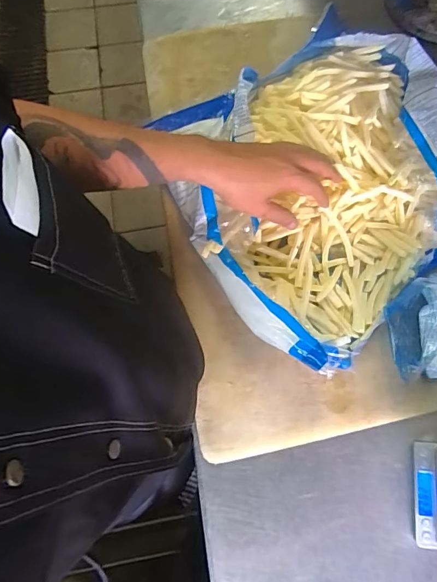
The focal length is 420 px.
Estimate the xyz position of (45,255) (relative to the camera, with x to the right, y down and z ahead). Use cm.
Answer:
(-9.9, -2.5, 26.7)

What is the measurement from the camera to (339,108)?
51.2 cm

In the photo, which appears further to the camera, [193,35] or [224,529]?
[193,35]

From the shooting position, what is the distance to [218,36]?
0.60 m

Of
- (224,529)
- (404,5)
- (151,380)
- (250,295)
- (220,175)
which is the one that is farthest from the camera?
(404,5)

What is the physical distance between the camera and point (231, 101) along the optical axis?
54.0cm

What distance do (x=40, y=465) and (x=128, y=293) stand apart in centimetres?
13.7

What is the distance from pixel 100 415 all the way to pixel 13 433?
74 millimetres

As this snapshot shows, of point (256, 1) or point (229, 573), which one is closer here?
point (229, 573)

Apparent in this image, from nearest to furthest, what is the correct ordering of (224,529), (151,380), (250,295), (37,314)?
(37,314), (151,380), (250,295), (224,529)

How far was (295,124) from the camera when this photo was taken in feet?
1.66

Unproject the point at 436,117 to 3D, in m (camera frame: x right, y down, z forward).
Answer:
(0.281, -0.224, 0.477)

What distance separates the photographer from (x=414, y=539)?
0.48 metres

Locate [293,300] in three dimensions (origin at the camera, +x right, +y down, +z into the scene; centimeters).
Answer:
(9.7, 0.7, 50.8)

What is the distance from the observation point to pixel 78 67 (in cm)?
167.5

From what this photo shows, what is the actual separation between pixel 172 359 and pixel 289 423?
0.618 feet

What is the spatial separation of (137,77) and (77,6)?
0.49 meters

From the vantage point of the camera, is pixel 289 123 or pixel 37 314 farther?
pixel 289 123

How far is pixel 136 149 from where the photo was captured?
0.41 meters

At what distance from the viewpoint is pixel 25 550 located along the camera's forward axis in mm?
244

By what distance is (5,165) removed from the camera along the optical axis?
258 millimetres

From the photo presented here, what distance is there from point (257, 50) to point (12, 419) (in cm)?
58.4

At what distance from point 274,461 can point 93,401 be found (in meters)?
0.29
